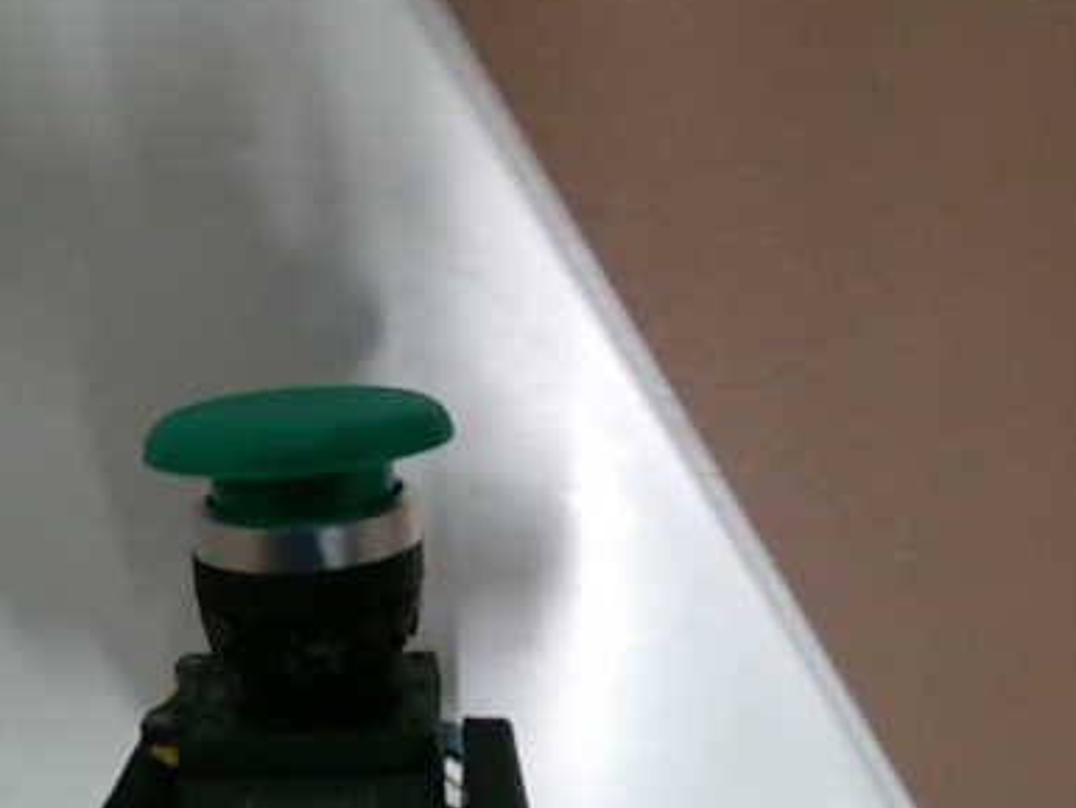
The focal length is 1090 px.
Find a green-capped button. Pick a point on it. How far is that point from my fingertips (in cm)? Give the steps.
Where the fingertips would meet: pixel (338, 781), depth ≈ 16.4 cm
Green-capped button: pixel (286, 454), depth ≈ 13.1 cm
Ahead = object depth − fingertip depth = 13.1 − 16.4 = -3.3 cm
Right of the fingertips ≈ -0.4 cm
Down from the fingertips ≈ -5.2 cm
Straight-line distance = √(ahead² + right² + down²) = √((-3.3)² + (-0.4)² + (-5.2)²) = 6.2 cm
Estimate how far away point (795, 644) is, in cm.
19.8
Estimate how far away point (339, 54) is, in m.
0.171
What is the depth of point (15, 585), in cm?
18.0
